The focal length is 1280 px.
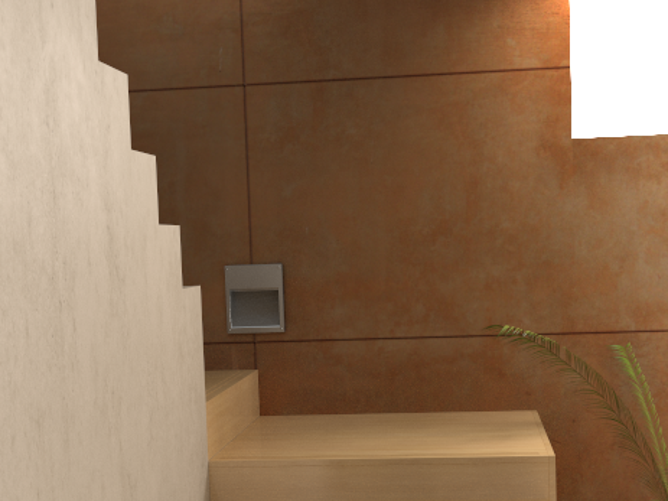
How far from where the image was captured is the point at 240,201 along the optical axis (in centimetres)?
488

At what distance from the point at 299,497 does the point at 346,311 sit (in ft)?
3.69

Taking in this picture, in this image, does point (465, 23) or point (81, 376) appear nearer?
point (81, 376)

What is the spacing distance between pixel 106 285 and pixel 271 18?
2.23 metres

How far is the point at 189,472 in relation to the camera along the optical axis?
3624 mm

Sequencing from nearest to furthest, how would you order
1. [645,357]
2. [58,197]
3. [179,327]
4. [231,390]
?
[58,197], [179,327], [231,390], [645,357]

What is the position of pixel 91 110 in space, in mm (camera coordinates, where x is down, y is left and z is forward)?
(-305, 530, 2815)

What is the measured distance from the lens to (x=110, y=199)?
293 centimetres

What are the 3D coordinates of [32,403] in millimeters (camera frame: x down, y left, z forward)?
(282, 558, 2338)

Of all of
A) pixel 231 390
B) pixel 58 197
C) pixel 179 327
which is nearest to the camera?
pixel 58 197

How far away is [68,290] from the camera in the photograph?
8.49 feet

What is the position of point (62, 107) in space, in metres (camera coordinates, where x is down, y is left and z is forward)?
(-0.29, 0.55, 2.61)

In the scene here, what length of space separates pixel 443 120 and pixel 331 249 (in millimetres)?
632

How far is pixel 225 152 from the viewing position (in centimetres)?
489

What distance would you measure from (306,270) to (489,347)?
0.75 meters

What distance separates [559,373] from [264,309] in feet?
3.72

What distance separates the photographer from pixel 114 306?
9.60 feet

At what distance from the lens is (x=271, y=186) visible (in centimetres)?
487

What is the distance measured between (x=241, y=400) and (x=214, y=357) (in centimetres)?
43

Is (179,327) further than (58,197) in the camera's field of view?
Yes

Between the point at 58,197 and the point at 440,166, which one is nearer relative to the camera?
the point at 58,197

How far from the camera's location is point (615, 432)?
4.52 metres

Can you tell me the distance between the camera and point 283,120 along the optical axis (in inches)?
191
